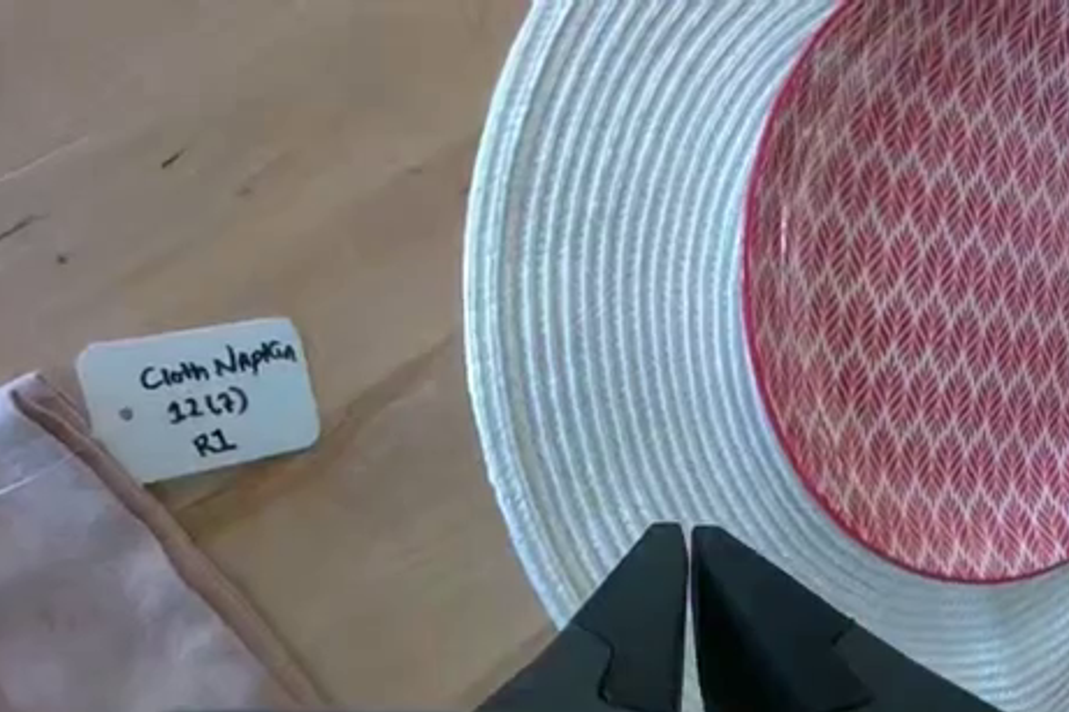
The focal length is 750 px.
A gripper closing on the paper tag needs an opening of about 1.4 inches.
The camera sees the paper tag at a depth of 7.6 inches.
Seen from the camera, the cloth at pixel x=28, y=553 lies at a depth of 7.1 inches.
